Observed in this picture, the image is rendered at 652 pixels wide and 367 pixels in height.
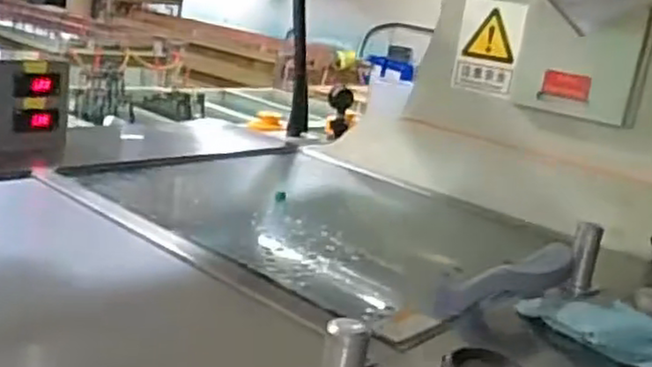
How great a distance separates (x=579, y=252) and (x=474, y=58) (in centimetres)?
59.4

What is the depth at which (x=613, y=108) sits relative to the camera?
4.334ft

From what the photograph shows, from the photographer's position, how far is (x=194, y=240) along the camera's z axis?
1079 mm

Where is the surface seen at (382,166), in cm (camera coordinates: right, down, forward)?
(14.6, -4.4, 177.4)

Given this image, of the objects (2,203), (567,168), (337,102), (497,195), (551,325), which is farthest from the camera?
(337,102)

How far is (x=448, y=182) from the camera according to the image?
1.637 meters

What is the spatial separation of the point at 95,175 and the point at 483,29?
2.864 feet

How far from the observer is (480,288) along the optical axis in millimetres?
963

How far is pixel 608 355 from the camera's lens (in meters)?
0.868

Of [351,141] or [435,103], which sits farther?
[351,141]

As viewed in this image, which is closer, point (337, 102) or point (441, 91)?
point (441, 91)

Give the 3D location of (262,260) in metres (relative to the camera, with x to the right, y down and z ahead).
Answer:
(-0.099, 0.120, 1.076)

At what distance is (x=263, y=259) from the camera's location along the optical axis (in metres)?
1.082

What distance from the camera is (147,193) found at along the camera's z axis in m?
1.370

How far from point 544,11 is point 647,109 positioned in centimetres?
28.4

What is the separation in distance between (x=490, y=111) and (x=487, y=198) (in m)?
0.198

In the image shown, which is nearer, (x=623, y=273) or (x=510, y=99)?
(x=623, y=273)

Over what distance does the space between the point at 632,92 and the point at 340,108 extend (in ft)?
3.249

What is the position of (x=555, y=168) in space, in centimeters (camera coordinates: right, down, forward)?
(47.6, -3.0, 143.4)

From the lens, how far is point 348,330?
61.9 centimetres

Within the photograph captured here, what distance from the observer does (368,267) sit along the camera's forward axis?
109.5cm

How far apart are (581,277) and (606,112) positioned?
379mm

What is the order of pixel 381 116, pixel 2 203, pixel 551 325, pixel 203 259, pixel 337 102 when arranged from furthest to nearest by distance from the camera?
pixel 337 102
pixel 381 116
pixel 2 203
pixel 203 259
pixel 551 325
